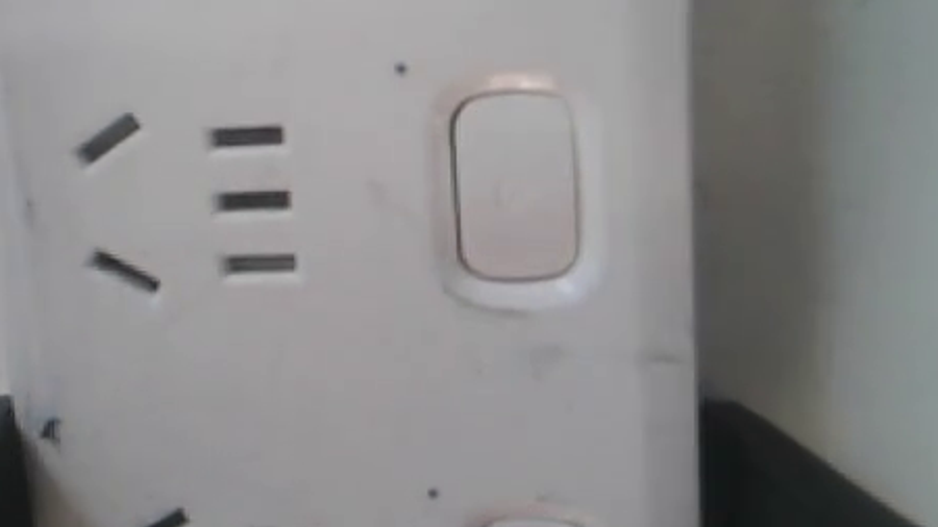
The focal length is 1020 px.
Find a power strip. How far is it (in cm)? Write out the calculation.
Pixel: (340, 5)
Endpoints: (15, 251), (689, 239)
Size in the image = sqrt((689 - 15)**2 + (251 - 239)**2) = 674 px
Actual size ~ 6.0 cm
Depth = focal length * actual size / size in the image = 1020 * 6.0 / 674 = 9.1 cm
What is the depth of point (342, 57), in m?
0.086
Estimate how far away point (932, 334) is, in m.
0.106
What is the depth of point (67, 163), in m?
0.093
